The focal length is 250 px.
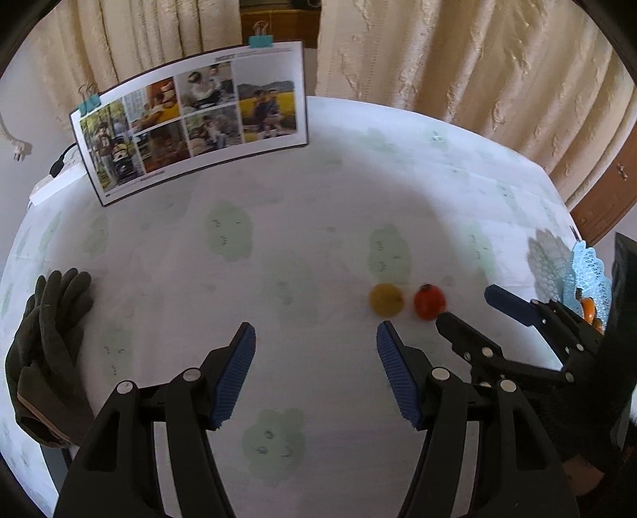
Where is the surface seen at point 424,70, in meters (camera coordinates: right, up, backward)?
(0.288, 0.505, -0.447)

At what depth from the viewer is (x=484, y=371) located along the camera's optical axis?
0.316 ft

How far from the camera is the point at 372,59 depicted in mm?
407

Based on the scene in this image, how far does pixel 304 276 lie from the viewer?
207 millimetres

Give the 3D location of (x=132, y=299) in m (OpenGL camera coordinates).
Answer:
(-0.171, -0.035, -0.180)

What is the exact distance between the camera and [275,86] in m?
0.225

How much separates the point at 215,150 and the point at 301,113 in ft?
0.371

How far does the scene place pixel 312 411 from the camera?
156mm

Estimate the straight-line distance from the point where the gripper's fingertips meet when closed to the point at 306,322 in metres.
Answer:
0.059

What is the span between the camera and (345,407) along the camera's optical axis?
0.158m

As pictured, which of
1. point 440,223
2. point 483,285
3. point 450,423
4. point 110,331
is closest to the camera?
point 450,423

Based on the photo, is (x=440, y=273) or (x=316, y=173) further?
(x=316, y=173)

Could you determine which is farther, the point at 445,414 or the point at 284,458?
the point at 284,458

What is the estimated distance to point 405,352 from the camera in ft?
0.289

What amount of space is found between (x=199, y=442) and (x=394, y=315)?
0.177 metres

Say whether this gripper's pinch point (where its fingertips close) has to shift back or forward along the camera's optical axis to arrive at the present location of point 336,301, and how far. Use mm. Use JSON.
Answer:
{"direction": "forward", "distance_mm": 68}

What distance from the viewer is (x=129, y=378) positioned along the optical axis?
0.147m

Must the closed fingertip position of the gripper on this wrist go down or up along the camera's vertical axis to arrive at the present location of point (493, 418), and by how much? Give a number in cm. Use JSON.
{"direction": "down", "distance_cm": 1.7}

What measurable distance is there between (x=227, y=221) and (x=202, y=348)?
123 millimetres

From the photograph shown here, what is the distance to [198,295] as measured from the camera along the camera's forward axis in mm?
190

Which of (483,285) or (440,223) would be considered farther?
(440,223)

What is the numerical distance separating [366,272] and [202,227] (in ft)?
0.536

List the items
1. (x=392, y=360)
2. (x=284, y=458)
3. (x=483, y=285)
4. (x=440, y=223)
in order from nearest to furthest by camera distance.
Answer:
(x=392, y=360) → (x=284, y=458) → (x=483, y=285) → (x=440, y=223)

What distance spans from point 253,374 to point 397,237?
181 millimetres

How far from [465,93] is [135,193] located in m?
0.796

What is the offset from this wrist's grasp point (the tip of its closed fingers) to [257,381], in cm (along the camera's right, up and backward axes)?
(-4.3, -5.3, -3.2)

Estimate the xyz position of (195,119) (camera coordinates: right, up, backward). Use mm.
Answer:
(-136, 162, -217)
